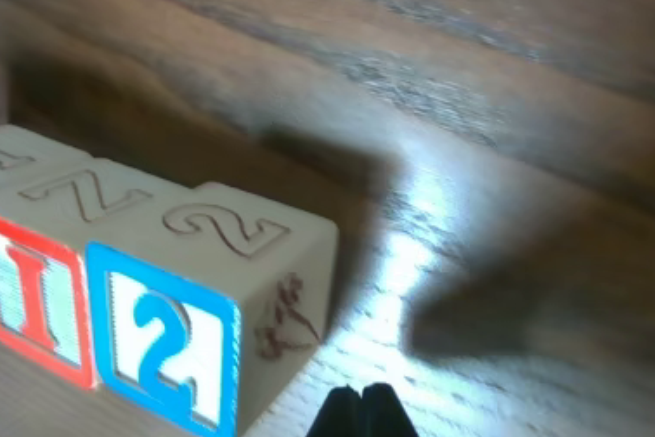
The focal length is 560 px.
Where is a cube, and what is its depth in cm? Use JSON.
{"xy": [37, 217], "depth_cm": 9.3}
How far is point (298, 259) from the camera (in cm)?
8.9
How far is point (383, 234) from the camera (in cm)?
9.8
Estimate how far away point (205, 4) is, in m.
0.097
